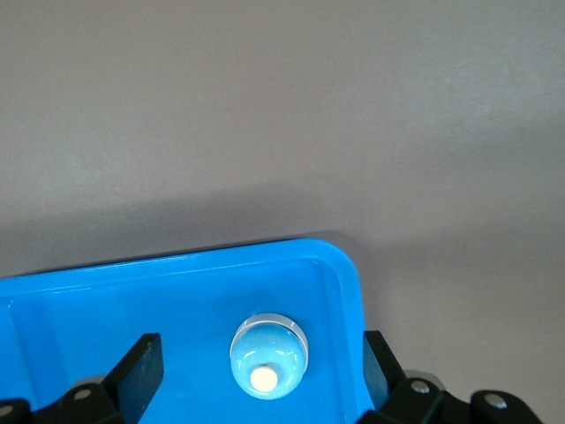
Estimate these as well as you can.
**How far from the bell at (269, 356) is the spot at pixel (535, 220)? Reply in plain English.**
Around 22.3 centimeters, point to point.

**Checking: how far is the bell at (269, 356) from my camera right now? Reply in plain English.**
Maybe 25.1 centimeters.

**Guess how far the spot at pixel (58, 160) is from the lens. Reply in plain English.**
I'd estimate 28.2 centimeters.

**If I drew a straight line from the spot at pixel (200, 70) to the spot at pixel (231, 180), how long would it be? Reply in plain English.**
Roughly 8.8 centimeters in a straight line.

